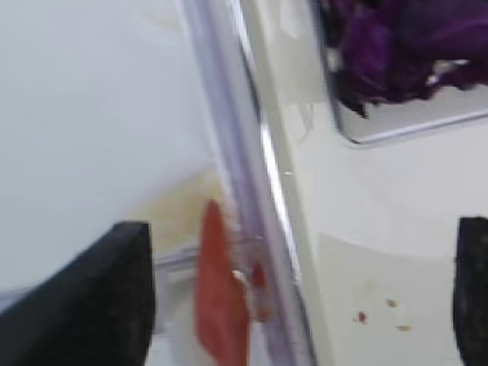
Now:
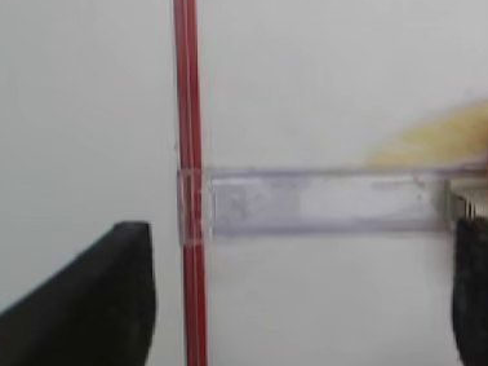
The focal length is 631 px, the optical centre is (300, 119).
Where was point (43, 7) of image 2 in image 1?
out of view
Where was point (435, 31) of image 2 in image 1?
[106, 111]
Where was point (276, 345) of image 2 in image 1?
out of view
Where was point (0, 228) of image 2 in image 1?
out of view
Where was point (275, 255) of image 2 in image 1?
out of view
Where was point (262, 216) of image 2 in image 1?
out of view
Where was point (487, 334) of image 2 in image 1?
on the gripper
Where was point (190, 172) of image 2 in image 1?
out of view
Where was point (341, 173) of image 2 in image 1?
hidden
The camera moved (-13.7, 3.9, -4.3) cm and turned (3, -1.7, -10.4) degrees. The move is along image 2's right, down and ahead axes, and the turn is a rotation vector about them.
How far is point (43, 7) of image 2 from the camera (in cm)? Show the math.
Same point in image 1: out of view, so can't triangulate
Estimated depth ~ 30.3 cm
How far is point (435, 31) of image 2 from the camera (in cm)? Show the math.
Same point in image 1: (106, 111)
Lens distortion: small
Corrected for the turn = (106, 111) rotated by (-3, 1.7, 10.4) degrees = (128, 111)
Parallax in x = 128 - 435 = -307 px
Pixels from centre = 128 - 300 = -172 px
Depth = (focal length * move right - pixels from centre * move ahead) / parallax = (631 * (-13.7) - (-172) * (-4.3)) / (-307) = (-8644.7 - 739.6) / (-307) = -9384.3 / (-307) = 30.6 cm
